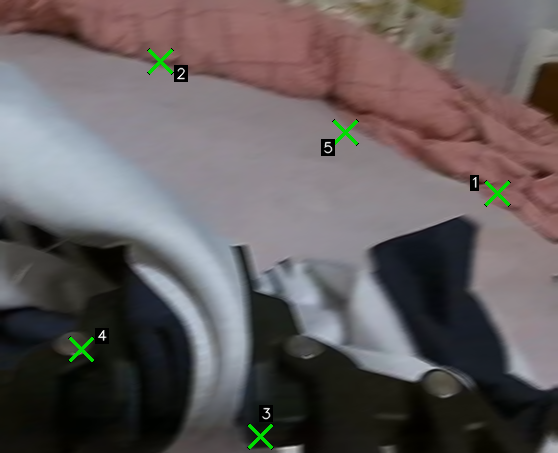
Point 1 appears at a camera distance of 856 mm.
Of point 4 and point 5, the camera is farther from point 5.
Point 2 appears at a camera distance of 881 mm.
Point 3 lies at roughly 80 mm from the camera.
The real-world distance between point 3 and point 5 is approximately 864 mm.
